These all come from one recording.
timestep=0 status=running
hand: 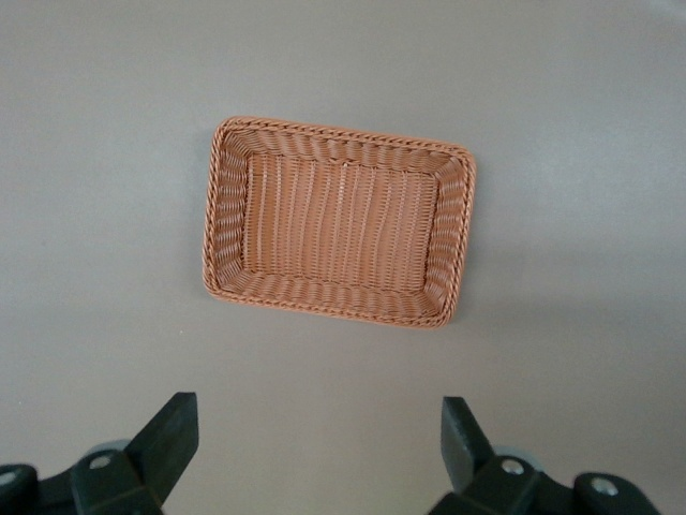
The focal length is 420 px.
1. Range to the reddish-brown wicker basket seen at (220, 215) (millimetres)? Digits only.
559
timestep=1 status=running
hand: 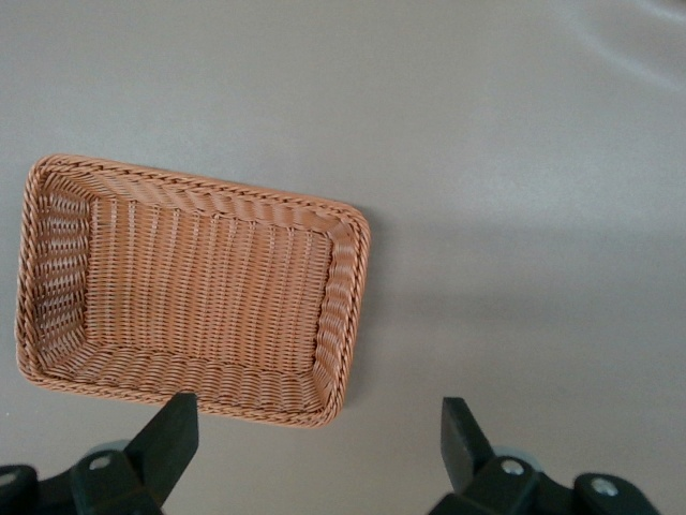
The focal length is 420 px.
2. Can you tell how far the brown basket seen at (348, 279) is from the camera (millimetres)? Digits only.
442
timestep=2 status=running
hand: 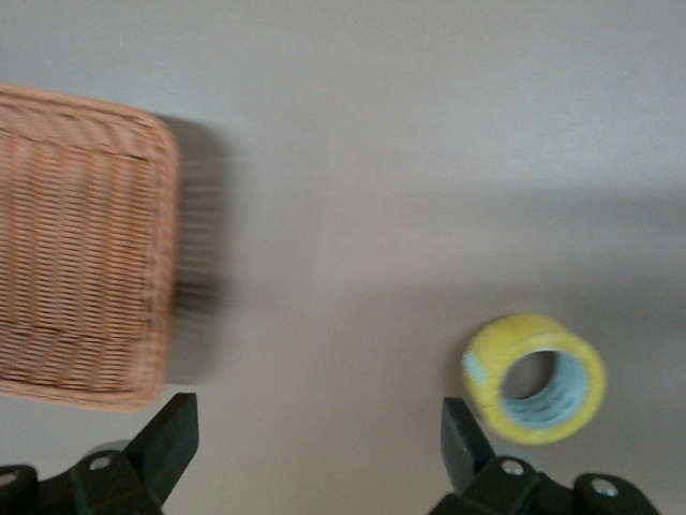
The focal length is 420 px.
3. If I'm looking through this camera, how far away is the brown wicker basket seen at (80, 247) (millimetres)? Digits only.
371
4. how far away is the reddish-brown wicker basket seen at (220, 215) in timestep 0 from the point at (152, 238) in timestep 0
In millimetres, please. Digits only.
137
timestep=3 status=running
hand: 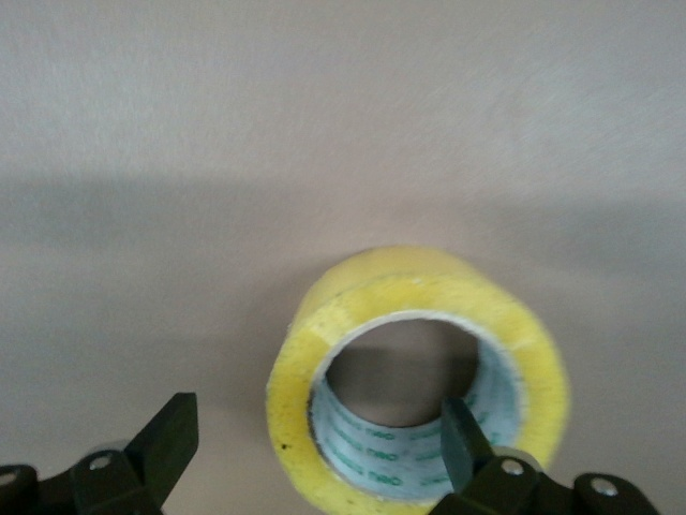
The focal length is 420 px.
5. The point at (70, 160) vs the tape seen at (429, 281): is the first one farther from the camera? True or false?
true
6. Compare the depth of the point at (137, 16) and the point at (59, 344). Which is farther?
point at (59, 344)
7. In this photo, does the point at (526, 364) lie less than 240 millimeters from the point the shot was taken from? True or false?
true
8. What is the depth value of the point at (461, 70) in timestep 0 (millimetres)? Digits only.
573
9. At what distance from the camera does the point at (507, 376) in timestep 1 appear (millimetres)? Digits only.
520
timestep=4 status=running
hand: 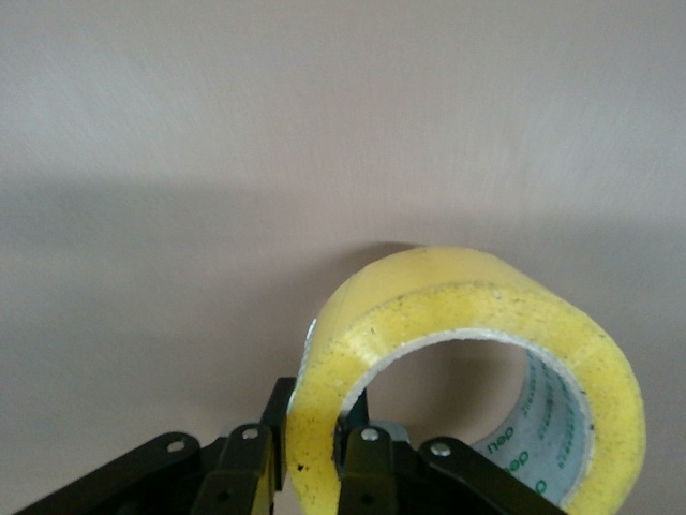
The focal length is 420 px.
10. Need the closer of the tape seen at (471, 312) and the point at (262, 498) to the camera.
point at (262, 498)
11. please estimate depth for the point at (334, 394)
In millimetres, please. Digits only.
124
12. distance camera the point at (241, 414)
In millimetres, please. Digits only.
207
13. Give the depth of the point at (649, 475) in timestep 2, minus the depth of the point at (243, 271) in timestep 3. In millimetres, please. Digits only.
252
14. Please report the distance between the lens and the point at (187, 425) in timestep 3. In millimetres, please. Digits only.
142
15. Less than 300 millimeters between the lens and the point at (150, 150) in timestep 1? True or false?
false
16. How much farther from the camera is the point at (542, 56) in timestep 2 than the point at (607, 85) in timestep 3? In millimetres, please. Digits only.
178
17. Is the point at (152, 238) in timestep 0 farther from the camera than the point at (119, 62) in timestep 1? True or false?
true
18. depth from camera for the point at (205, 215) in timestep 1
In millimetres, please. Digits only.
468
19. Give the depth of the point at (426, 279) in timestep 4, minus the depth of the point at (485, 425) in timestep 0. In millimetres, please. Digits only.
-511
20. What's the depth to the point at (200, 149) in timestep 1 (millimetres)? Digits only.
465
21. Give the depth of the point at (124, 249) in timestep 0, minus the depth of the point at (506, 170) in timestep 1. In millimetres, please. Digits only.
138
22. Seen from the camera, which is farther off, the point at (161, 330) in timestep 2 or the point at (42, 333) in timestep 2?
point at (42, 333) in timestep 2
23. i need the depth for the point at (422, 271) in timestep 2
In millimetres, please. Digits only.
389
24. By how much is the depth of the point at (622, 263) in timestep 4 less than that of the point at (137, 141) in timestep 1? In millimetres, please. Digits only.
266
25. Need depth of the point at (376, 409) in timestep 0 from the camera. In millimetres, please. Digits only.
640
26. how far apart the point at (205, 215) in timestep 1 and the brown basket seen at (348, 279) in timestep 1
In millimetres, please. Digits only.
179
